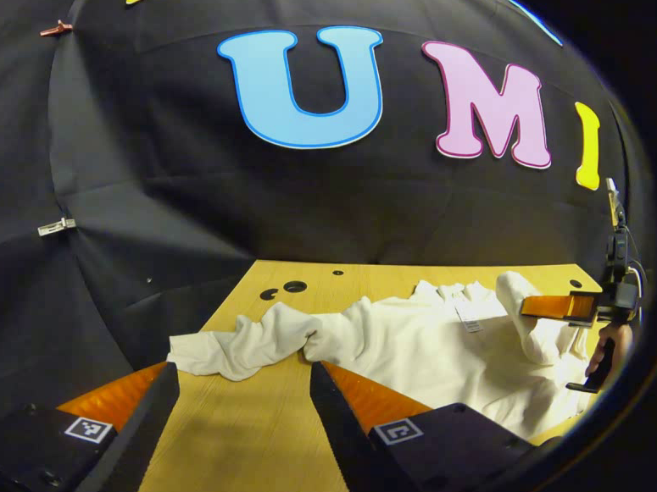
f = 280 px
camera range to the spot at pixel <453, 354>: 0.384 m
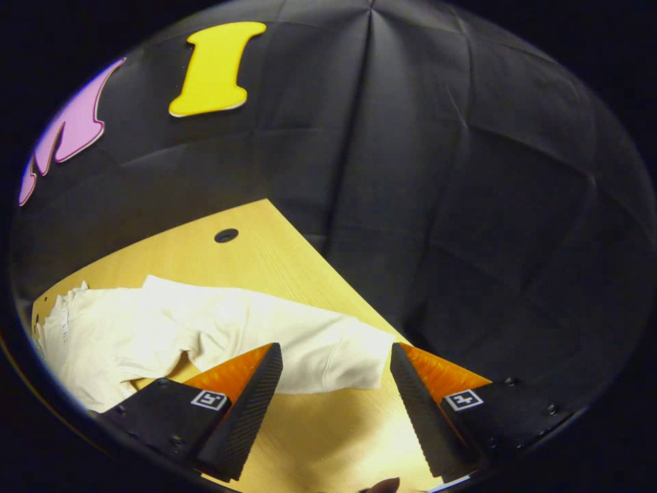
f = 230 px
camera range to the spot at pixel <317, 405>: 0.175 m
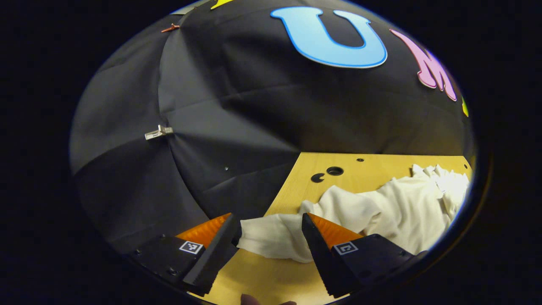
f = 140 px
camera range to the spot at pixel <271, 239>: 0.205 m
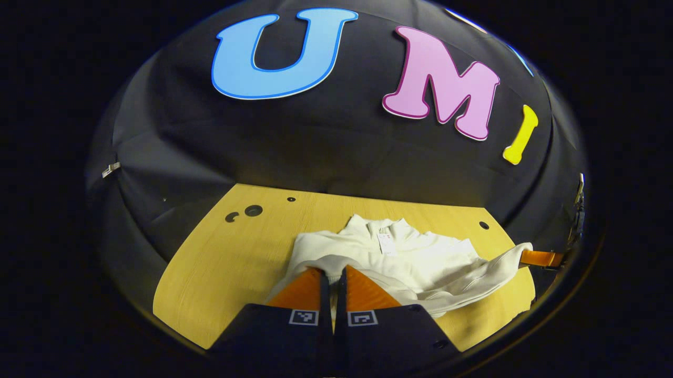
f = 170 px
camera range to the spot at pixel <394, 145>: 0.393 m
